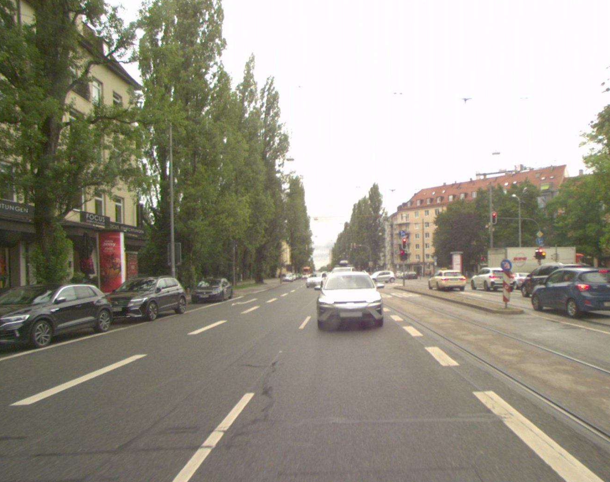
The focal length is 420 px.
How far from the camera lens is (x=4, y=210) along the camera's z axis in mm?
23831

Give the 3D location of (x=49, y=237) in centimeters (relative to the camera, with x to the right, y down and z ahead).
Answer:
(-1055, -2, 1922)

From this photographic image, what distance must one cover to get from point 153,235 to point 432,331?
132ft

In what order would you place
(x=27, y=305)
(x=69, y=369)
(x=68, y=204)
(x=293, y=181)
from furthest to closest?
(x=293, y=181)
(x=68, y=204)
(x=27, y=305)
(x=69, y=369)

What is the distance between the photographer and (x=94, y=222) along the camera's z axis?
1134 inches

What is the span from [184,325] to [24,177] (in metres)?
8.14

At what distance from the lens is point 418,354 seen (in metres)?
7.71

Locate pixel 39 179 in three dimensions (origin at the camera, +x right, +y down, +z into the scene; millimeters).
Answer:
(-10752, -2426, 19106)

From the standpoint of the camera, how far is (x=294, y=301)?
942 inches

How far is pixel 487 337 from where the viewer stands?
9.12m

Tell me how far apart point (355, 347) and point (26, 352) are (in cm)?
756

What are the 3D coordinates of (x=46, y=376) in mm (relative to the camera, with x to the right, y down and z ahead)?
(-4564, 2469, 7980)

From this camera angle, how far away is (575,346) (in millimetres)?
7675

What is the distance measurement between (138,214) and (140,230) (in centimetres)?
227

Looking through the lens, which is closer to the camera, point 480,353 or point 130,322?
point 480,353

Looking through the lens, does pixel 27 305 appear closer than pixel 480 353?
No

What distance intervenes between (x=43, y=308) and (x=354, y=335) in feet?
25.0

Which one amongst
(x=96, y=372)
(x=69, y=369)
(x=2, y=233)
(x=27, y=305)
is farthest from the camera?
(x=2, y=233)

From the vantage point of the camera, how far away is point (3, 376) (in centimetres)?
823

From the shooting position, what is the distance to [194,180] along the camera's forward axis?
32.8 meters

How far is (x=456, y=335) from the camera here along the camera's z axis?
9466 mm

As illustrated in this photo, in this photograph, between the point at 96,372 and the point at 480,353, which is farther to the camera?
the point at 96,372

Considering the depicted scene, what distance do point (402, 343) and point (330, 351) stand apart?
5.31ft
